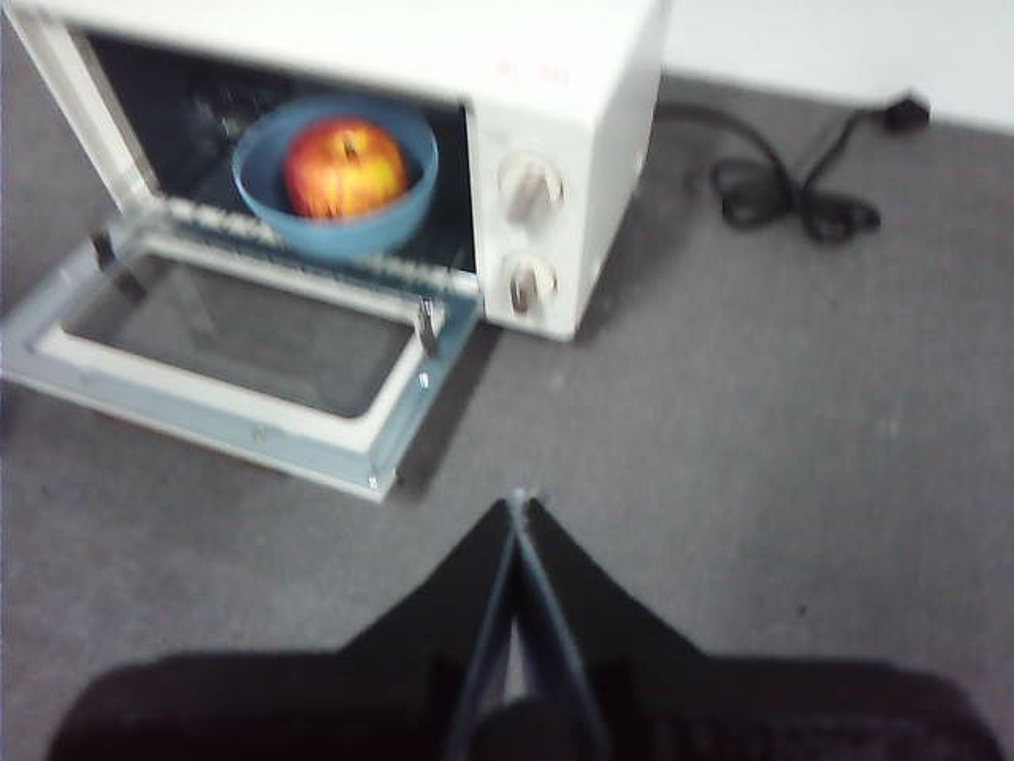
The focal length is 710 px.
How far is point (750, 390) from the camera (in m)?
0.501
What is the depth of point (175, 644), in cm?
39.6
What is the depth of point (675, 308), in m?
0.545
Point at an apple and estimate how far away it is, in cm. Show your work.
Pixel: (343, 162)
Opposite edges: (284, 168), (404, 168)
Apparent size = 404 - 284 = 120 px
Physical size ~ 7.2 cm
Distance from the camera = focal length * physical size / apparent size = 710 * 7.2 / 120 = 42.6 cm
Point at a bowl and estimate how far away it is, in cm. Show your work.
Pixel: (333, 241)
Opposite edges: (235, 183), (436, 175)
Apparent size = sqrt((436 - 235)**2 + (183 - 175)**2) = 201 px
Physical size ~ 11.5 cm
Distance from the camera = focal length * physical size / apparent size = 710 * 11.5 / 201 = 40.6 cm
